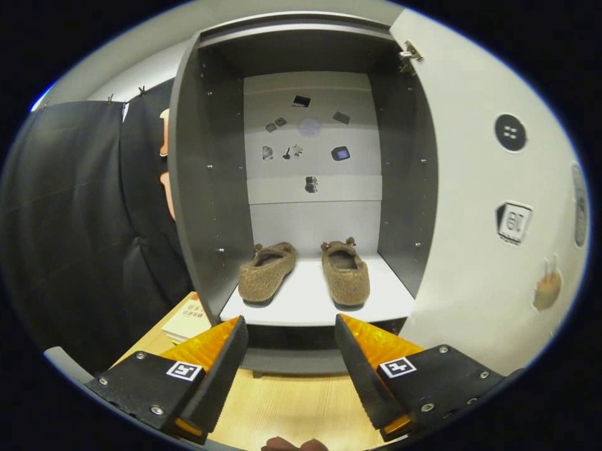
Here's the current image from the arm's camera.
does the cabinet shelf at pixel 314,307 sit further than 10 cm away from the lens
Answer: Yes
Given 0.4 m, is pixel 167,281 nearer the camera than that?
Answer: No
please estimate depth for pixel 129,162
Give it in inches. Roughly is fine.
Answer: Roughly 27 in
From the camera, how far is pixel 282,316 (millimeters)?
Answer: Roughly 289 mm
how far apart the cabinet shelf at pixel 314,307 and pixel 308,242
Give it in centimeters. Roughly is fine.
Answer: Roughly 24 cm
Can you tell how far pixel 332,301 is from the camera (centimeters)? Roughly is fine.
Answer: Roughly 33 cm
